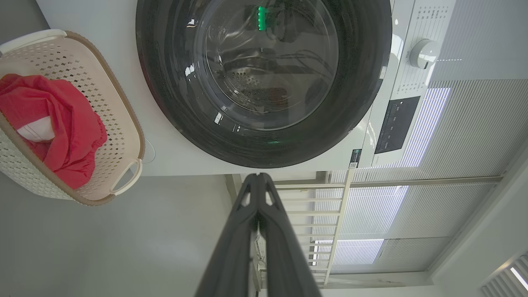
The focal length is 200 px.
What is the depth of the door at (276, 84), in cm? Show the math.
Real size ≈ 48.7 cm
Edge pixels: (147, 84), (380, 84)
Apparent size = 380 − 147 = 233 px
Depth = focal length × real size / apparent size = 200 × 48.7 / 233 = 41.8 cm
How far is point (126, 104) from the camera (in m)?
0.478
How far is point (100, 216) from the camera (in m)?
0.547
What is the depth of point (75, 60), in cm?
39.5
